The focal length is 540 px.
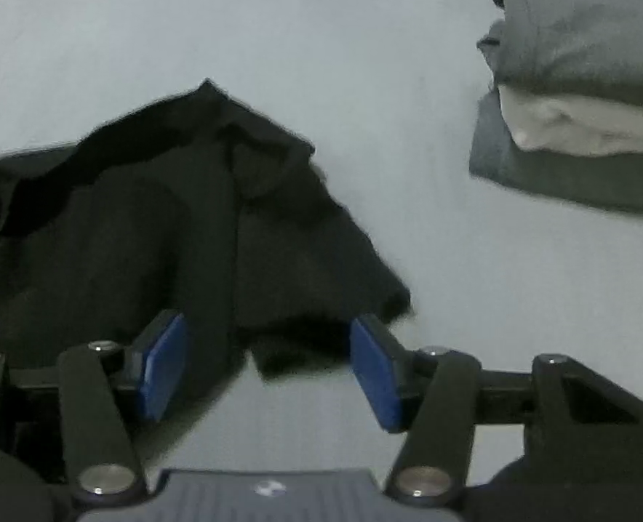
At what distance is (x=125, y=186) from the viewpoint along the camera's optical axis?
348 millimetres

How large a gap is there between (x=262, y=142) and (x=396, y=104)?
5.13 inches

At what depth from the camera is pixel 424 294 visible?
0.931 feet

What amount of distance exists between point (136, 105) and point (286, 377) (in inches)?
12.74

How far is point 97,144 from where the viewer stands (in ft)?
1.183

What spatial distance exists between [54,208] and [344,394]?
0.232 metres

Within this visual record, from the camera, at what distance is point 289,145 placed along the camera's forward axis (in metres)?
0.361

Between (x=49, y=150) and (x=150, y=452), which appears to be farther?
(x=49, y=150)

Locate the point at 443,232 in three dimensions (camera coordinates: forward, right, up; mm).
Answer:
(318, 73, 16)

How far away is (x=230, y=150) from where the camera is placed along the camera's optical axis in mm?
376

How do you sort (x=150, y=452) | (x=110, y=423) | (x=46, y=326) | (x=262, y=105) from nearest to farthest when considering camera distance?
(x=110, y=423)
(x=150, y=452)
(x=46, y=326)
(x=262, y=105)

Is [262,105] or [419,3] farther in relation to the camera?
[419,3]

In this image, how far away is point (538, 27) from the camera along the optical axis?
0.289 meters

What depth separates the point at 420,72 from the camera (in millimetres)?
478

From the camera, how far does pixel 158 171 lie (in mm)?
362

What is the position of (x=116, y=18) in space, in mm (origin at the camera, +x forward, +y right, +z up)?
(665, -285, 338)

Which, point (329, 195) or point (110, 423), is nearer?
point (110, 423)

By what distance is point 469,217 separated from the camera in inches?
12.91

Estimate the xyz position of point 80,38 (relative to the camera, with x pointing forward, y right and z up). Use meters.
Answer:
(0.615, -0.315, 0.289)

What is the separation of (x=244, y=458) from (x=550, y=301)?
17.6 cm

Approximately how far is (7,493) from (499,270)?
279 mm

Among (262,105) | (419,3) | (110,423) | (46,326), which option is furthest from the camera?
(419,3)

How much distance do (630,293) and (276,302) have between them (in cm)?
19.9
